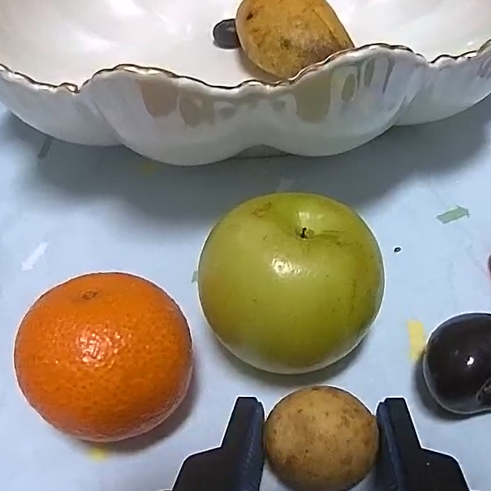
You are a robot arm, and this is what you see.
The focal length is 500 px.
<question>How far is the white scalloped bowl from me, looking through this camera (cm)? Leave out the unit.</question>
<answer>23.7</answer>
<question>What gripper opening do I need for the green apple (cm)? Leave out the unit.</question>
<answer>4.5</answer>
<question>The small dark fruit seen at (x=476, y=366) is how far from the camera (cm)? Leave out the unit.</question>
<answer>11.7</answer>
